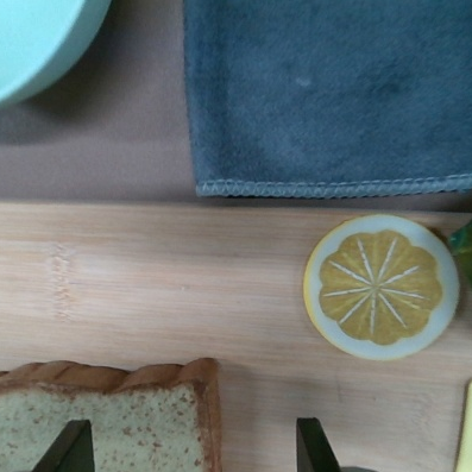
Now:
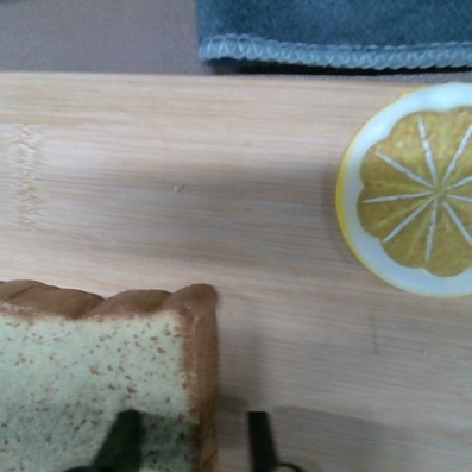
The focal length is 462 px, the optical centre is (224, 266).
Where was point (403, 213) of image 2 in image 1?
[352, 302]
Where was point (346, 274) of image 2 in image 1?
[315, 345]
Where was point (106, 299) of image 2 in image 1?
[130, 373]
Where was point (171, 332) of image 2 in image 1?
[188, 399]
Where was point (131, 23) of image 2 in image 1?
[140, 163]
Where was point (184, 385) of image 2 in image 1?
[199, 439]
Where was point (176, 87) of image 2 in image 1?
[180, 215]
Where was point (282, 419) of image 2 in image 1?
[274, 456]
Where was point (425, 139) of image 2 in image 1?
[362, 251]
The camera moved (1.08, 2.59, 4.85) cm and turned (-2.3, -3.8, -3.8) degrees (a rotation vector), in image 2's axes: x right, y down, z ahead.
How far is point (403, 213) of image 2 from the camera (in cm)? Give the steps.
Match in image 1: (352, 302)
Lens distortion: small
Without the rotation = (352, 302) rotated by (2.3, 3.8, 3.8) degrees = (383, 294)
Disparity in y = 294 - 213 = 81 px
Pixels from centre = 294 - 266 = 28 px
Depth = (focal length * move down - pixels from centre * move ahead) / disparity = (462 * 2.59 - 28 * 4.85) / 81 = (1196.58 - 135.8) / 81 = 1060.78 / 81 = 13.1 cm
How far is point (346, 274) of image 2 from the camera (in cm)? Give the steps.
Match in image 1: (315, 345)
Lens distortion: small
Without the rotation = (315, 345) rotated by (2.3, 3.8, 3.8) degrees = (342, 334)
Disparity in y = 334 - 274 = 60 px
Pixels from centre = 334 - 266 = 68 px
Depth = (focal length * move down - pixels from centre * move ahead) / disparity = (462 * 2.59 - 68 * 4.85) / 60 = (1196.58 - 329.8) / 60 = 866.78 / 60 = 14.4 cm
